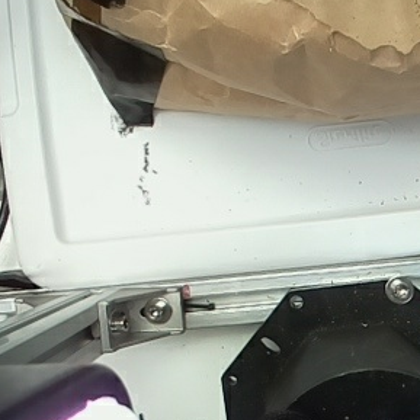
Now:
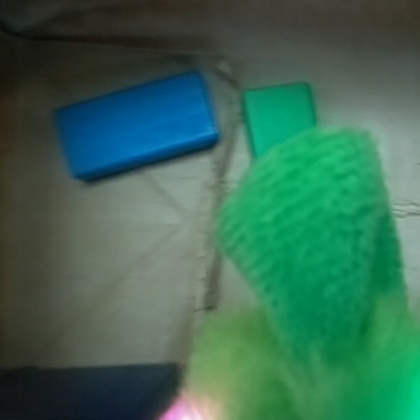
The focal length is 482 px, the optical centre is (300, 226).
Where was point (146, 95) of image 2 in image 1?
out of view
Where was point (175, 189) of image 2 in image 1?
out of view
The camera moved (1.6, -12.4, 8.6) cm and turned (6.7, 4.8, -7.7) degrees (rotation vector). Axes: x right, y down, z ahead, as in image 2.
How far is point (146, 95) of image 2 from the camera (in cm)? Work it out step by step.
Same point in image 1: out of view, so can't triangulate
Depth: about 20.6 cm
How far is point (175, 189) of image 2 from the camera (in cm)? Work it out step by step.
Same point in image 1: out of view, so can't triangulate
Depth: about 21.0 cm
